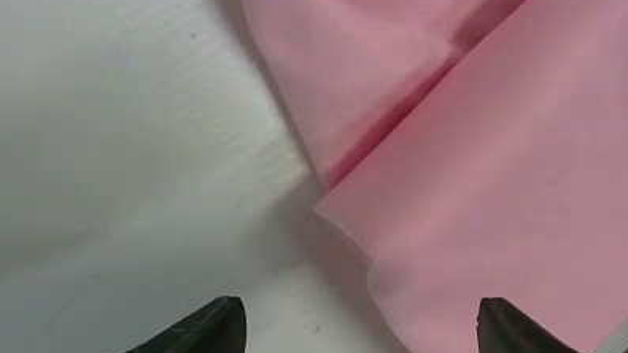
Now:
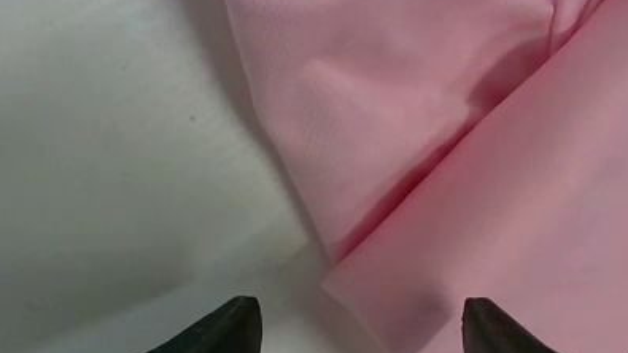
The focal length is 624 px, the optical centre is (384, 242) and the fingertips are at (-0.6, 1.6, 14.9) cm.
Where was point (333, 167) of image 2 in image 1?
[322, 86]
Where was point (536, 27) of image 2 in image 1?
out of view
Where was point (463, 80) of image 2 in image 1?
[445, 19]
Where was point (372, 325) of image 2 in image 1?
[367, 253]
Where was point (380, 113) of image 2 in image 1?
[366, 39]
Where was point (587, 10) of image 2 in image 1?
out of view
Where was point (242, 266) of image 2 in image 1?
[238, 190]
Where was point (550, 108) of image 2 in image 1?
[526, 45]
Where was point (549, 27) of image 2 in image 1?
out of view
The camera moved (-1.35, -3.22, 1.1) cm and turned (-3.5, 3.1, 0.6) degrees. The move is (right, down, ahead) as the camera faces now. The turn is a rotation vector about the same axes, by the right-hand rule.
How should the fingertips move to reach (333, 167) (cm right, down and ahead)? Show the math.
Same point in image 1: (322, 86)
Lens distortion: small
With the camera's turn undone = (322, 86) rotated by (3.5, -3.1, -0.6) degrees = (284, 44)
Shift in y = 44 - 167 = -123 px
Pixels from centre = 44 - 242 = -198 px
Depth = (focal length * move down - pixels from centre * move ahead) / shift = (624 * (-3.22) - (-198) * 1.1) / (-123) = (-2009.28 - (-217.8)) / (-123) = -1791.48 / (-123) = 14.6 cm
Right of the camera = (x - centre x) * depth / focal length = (333 - 384) * 14.6 / 624 = -1.2 cm
Down from the camera = (y - centre y) * depth / focal length = (167 - 242) * 14.6 / 624 = -1.8 cm
Offset = (right, down, depth) - fingertips = (-1.2, -1.8, 14.6) - (-0.6, 1.6, 14.9) = (-0.6, -3.4, -0.3) cm
Is that point where the fingertips would close? no
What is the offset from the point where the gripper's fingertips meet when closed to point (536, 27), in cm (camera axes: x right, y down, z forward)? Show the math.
Same point in image 1: out of view, so can't triangulate
Depth ~ 16.3 cm
Right of the camera = (x - centre x) * depth / focal length = (536 - 384) * 16.3 / 624 = 4.0 cm
Down from the camera = (y - centre y) * depth / focal length = (27 - 242) * 16.3 / 624 = -5.6 cm
Offset = (right, down, depth) - fingertips = (4.0, -5.6, 16.3) - (-0.6, 1.6, 14.9) = (4.6, -7.2, 1.4) cm
Is that point where the fingertips would close? no
